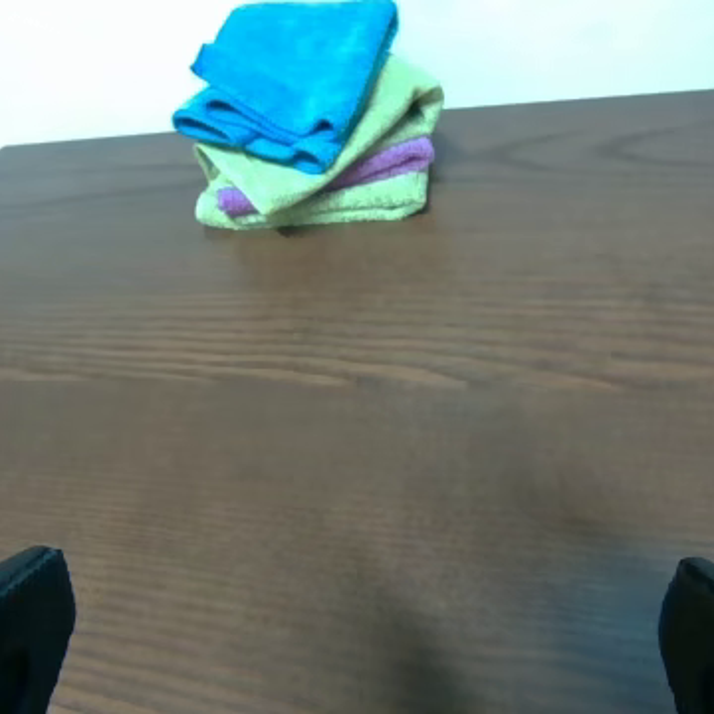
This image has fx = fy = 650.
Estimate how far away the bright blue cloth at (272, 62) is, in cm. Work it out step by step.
True size ≈ 10.9 cm
Opposite edges: (214, 41), (365, 96)
Size in pixels = sqrt((365 - 214)^2 + (96 - 41)^2) = 161 px
Depth = focal length * true size / size in pixels = 650 * 10.9 / 161 = 44.0 cm
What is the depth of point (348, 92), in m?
0.416
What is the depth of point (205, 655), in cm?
24.0
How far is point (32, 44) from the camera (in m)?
0.631
